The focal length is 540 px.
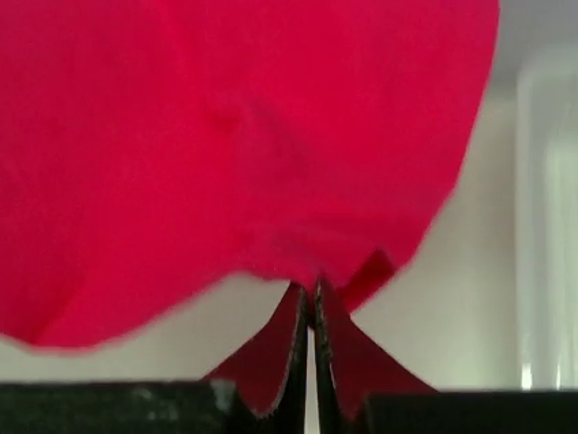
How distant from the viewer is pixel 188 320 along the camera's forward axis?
0.609m

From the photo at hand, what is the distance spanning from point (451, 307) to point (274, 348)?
1.591 ft

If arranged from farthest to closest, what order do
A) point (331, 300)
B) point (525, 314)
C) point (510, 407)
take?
point (525, 314), point (331, 300), point (510, 407)

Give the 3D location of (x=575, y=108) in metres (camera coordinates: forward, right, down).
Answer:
(0.503, 0.279, -0.105)

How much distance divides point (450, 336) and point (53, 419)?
1.775ft

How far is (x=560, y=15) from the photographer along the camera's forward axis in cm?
47.2

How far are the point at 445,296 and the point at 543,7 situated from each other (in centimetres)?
29.2

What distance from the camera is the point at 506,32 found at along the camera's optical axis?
0.501m

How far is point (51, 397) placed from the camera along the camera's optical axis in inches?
1.38

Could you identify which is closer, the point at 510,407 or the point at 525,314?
the point at 510,407

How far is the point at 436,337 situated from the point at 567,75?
0.293m

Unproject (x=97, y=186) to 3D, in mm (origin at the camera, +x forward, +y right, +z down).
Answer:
(207, -72, -12)

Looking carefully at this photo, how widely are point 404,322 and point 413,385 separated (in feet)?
1.601

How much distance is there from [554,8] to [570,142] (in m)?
0.146

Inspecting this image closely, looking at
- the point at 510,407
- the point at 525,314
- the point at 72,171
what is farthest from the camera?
the point at 525,314

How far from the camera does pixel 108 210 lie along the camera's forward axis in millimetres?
205

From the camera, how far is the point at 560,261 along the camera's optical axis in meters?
0.534

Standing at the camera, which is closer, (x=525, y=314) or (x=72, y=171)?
(x=72, y=171)

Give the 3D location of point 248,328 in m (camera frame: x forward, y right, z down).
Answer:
(0.588, -0.043, 0.121)

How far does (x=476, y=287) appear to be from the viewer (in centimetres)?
54.7

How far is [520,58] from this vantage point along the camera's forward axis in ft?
1.732

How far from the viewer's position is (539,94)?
50.7cm
